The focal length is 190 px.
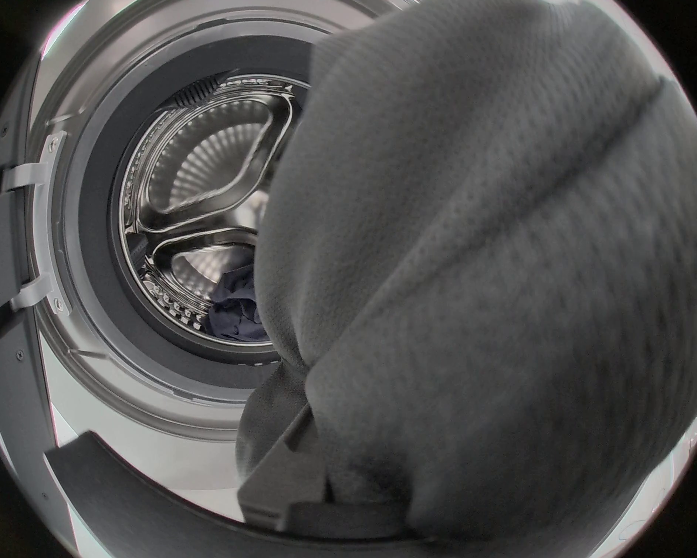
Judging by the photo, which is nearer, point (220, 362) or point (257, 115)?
point (220, 362)

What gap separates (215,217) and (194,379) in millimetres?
299

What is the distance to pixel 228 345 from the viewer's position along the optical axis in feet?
0.65

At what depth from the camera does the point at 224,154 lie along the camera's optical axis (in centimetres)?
28.3

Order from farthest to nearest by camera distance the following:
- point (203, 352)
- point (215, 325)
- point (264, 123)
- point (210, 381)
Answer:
point (264, 123), point (215, 325), point (203, 352), point (210, 381)

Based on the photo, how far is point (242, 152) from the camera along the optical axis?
297mm

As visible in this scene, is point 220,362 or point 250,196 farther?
point 250,196

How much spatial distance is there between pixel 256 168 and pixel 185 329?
299 mm

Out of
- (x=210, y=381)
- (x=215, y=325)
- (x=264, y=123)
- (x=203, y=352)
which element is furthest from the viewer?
(x=264, y=123)

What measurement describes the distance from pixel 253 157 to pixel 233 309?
282mm

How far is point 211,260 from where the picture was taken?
0.34 metres

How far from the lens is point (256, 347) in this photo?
0.22m

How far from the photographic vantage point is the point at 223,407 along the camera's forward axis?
14.6cm

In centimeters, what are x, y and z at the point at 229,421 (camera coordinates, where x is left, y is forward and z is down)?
(13.0, 15.9, 15.6)

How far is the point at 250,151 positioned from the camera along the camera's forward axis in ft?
0.99

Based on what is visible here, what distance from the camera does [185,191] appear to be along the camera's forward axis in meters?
0.27

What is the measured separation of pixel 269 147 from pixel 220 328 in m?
0.34

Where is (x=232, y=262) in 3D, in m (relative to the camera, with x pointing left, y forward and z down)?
(0.238, 0.357, -0.034)

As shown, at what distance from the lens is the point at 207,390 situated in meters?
0.13

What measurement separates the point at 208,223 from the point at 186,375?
0.962ft

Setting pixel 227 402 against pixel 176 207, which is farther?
pixel 176 207

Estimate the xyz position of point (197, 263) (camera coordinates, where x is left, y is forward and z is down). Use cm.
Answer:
(30.8, 33.0, -3.2)

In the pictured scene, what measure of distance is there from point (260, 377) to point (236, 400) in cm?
3.8
